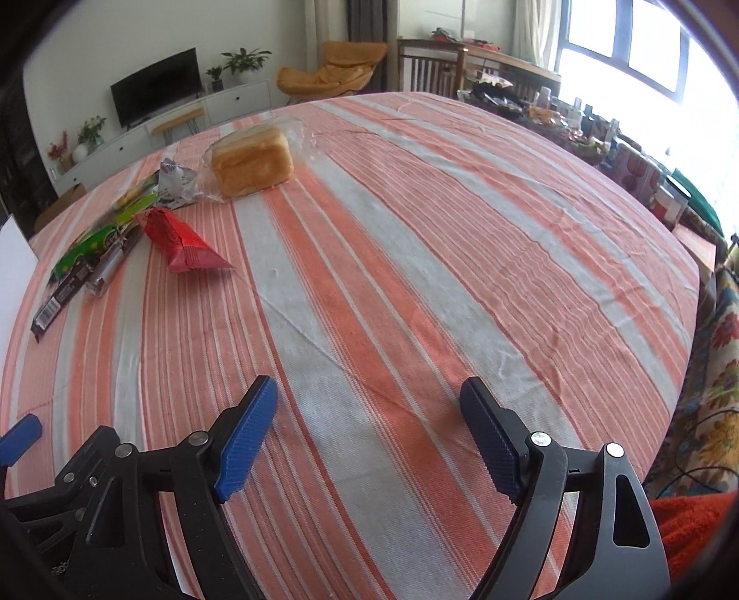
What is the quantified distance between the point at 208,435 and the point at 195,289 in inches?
4.71

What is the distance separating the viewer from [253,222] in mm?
201

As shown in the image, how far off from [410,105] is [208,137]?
37.6 cm

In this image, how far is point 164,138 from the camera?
1.72 metres

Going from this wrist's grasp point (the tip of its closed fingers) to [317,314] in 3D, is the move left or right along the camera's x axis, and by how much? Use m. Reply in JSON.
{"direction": "left", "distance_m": 0.026}

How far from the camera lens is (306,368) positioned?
12.8 centimetres

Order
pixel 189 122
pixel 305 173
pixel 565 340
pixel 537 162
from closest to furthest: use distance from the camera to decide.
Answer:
pixel 565 340, pixel 305 173, pixel 537 162, pixel 189 122

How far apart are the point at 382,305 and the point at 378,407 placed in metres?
0.06

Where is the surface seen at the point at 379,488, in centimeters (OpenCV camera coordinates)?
(0.6, 7.2, 9.4)

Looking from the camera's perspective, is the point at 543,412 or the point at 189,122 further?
the point at 189,122

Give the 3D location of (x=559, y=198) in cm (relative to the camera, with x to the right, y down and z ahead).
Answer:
(20.2, -11.0, 23.2)

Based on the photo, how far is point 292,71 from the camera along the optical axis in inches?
58.96

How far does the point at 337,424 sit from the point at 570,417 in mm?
113

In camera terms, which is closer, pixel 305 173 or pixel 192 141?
pixel 305 173

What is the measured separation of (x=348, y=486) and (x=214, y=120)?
2.83m

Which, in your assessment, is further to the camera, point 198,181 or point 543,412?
point 198,181

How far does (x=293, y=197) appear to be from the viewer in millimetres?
220

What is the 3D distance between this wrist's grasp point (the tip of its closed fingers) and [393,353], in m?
0.02

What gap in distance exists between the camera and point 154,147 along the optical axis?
1.71 meters

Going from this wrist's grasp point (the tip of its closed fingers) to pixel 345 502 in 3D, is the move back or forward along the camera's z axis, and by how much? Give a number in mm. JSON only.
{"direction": "back", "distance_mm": 38}

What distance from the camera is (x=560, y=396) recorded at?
0.369ft

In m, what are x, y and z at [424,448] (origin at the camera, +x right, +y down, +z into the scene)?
(0.024, 0.059, 0.104)

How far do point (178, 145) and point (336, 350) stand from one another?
0.53m

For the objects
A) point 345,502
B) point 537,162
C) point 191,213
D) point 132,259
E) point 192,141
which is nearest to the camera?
point 345,502

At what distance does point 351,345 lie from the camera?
0.14 meters

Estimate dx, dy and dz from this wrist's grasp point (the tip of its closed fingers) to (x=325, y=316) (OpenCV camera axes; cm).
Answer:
(-2.1, -3.0, 1.6)

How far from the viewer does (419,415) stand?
0.11 metres
